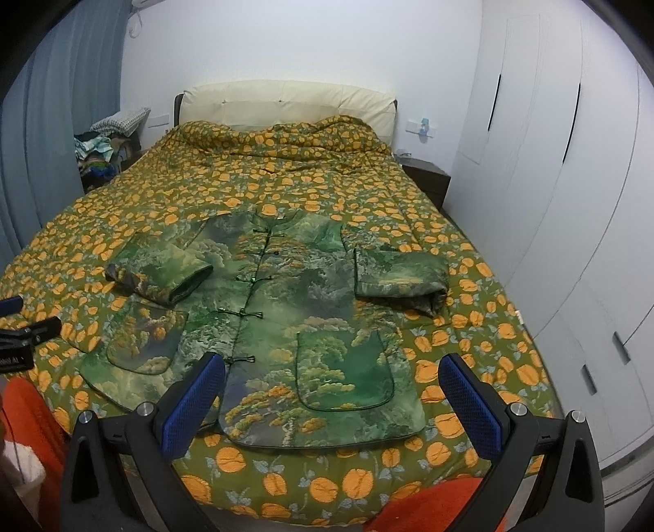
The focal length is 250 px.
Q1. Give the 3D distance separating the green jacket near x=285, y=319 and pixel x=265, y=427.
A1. Just about 0.205 m.

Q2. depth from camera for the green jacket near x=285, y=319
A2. Estimated at 0.434 m.

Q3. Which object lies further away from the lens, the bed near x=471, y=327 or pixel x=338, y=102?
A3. Pixel x=338, y=102 is further away.

